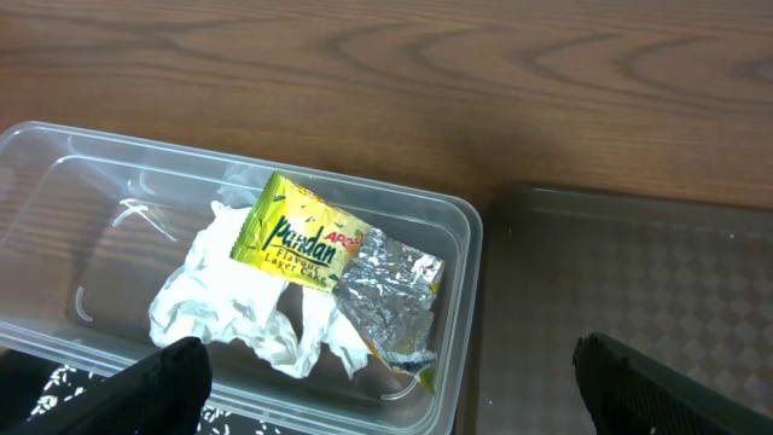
- breadth of the small yellow-green snack packet (mm): 64
- the small yellow-green snack packet distance from lens (mm): 241
